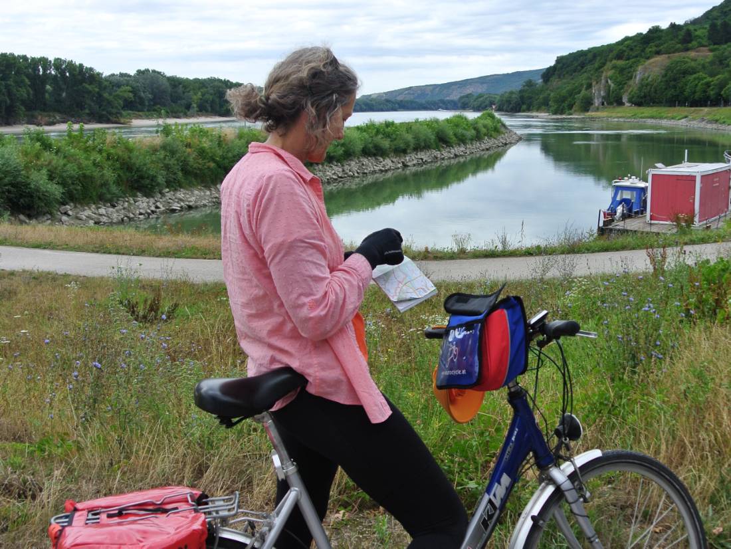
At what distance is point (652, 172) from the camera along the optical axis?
2520cm

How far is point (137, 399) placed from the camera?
13.3 ft

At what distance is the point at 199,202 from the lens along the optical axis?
4081 centimetres

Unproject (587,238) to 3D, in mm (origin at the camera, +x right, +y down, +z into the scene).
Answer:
(6166, -989, 20328)

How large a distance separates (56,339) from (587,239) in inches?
597

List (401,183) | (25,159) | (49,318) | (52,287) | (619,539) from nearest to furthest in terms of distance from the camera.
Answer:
(619,539) → (49,318) → (52,287) → (25,159) → (401,183)

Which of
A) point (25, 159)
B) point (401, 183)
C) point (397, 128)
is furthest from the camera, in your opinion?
point (397, 128)

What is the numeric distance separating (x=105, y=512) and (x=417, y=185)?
154 ft

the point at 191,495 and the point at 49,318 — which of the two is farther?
the point at 49,318

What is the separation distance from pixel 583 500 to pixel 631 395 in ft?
6.40

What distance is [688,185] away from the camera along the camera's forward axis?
965 inches

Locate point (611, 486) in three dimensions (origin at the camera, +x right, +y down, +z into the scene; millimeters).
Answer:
(902, 778, 2676)

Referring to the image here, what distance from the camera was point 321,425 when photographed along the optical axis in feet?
6.84

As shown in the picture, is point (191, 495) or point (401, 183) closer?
point (191, 495)

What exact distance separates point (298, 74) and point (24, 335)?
7.48 m

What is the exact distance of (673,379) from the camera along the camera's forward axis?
13.3 feet

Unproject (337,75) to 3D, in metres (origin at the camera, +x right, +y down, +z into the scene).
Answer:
(-0.08, -0.57, 2.08)

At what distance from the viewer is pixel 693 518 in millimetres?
2438

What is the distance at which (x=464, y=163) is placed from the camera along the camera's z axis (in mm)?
66750

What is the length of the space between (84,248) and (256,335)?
15.5 metres

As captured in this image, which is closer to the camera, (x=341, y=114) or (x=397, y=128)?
(x=341, y=114)

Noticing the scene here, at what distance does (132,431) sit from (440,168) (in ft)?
194

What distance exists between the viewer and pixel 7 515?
3.10 m
